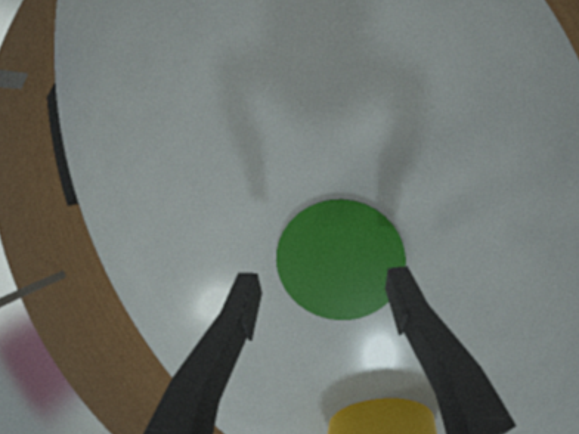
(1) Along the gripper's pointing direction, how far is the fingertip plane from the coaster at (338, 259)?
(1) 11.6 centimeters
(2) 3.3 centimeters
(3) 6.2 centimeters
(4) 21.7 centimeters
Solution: 2
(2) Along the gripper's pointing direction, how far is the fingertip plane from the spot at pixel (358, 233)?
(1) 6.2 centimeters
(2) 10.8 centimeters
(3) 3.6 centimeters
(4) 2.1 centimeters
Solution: 3
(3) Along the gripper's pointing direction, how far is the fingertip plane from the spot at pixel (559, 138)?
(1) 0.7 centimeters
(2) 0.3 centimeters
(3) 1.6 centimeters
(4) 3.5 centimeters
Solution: 4
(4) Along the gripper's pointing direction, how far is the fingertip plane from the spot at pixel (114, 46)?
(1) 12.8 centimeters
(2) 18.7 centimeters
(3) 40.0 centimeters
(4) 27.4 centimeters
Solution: 1
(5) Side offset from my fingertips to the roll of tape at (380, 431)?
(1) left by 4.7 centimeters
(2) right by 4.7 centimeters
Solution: 2
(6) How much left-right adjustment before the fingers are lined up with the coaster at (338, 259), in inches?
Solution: right by 0.4 inches
